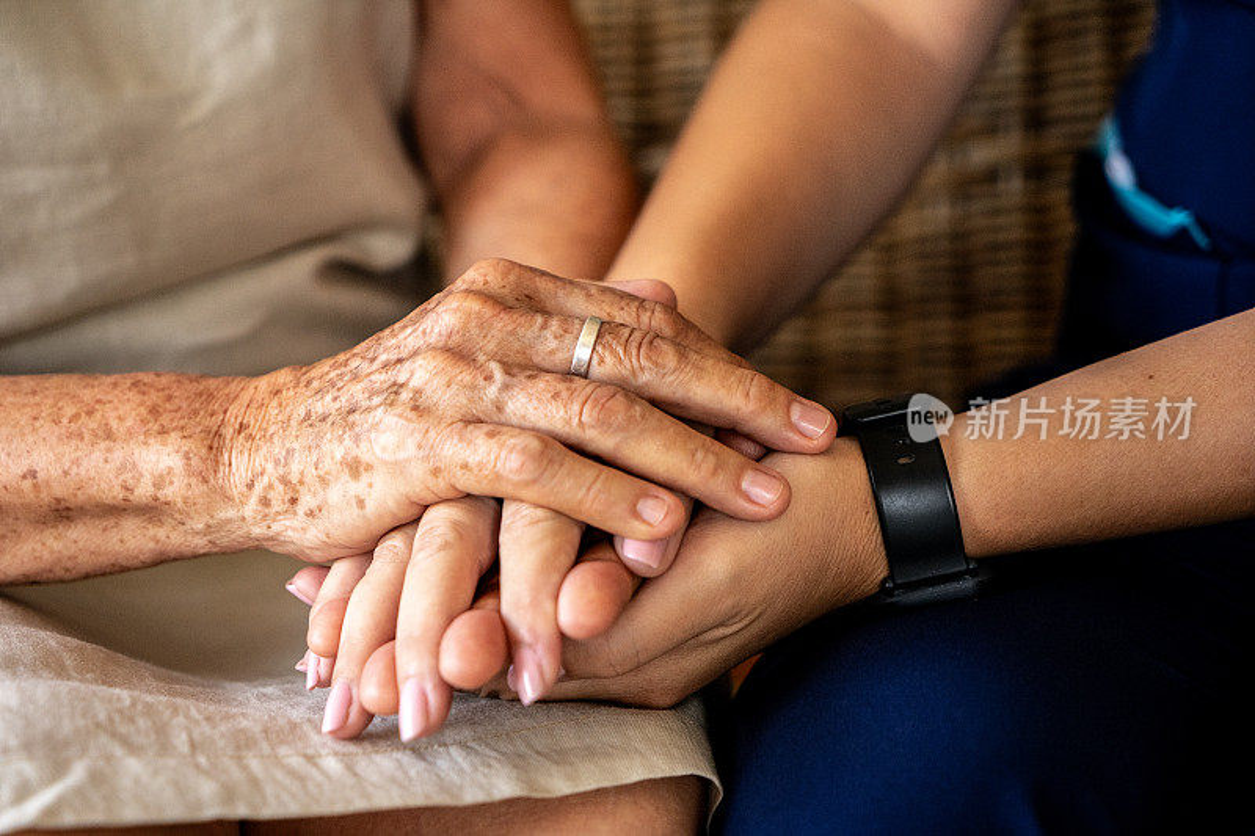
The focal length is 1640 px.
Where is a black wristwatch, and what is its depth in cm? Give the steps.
Pixel: (912, 501)
Endpoints: (885, 399), (938, 601)
Apparent size = sqrt((938 - 885)^2 + (601 - 399)^2) = 209 px
Real size ≈ 6.0 cm
Depth = focal length * real size / apparent size = 1640 * 6.0 / 209 = 47.1 cm
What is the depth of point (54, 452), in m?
0.50
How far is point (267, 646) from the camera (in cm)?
53.0
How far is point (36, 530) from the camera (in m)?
0.52
